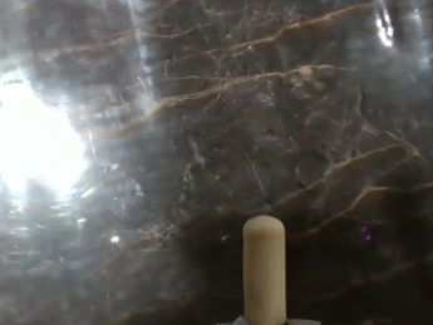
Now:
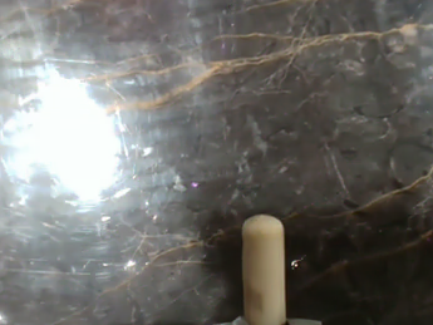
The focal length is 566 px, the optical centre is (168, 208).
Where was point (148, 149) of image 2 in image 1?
[115, 165]
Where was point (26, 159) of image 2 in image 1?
[22, 177]
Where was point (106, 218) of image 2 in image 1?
[84, 219]
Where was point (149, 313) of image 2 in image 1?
[120, 290]
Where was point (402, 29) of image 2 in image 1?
[300, 69]
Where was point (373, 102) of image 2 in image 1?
[281, 124]
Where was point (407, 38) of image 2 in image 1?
[304, 76]
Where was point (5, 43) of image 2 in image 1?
[2, 88]
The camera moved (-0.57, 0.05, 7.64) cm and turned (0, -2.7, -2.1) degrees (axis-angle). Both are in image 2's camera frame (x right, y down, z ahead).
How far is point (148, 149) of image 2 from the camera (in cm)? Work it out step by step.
Same point in image 1: (115, 165)
Lens distortion: small
Corrected for the turn = (115, 165) rotated by (0, 2.7, 2.1) degrees = (143, 164)
Disparity in y = 164 - 149 = 15 px
Pixels from centre = 164 - 208 = -44 px
Depth = (focal length * move down - pixels from centre * move ahead) / disparity = (566 * 0.05 - (-44) * 7.64) / 15 = (28.3 - (-336.16)) / 15 = 364.46 / 15 = 24.3 cm
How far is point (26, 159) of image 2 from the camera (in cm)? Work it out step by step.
Same point in image 1: (22, 177)
Lens distortion: small
Corrected for the turn = (22, 177) rotated by (0, 2.7, 2.1) degrees = (51, 173)
Disparity in x = 51 - 26 = 25 px
Pixels from centre = 51 - 168 = -117 px
Depth = (focal length * move right - pixels from centre * move ahead) / disparity = (566 * (-0.57) - (-117) * 7.64) / 25 = (-322.62 - (-893.88)) / 25 = 571.26 / 25 = 22.9 cm
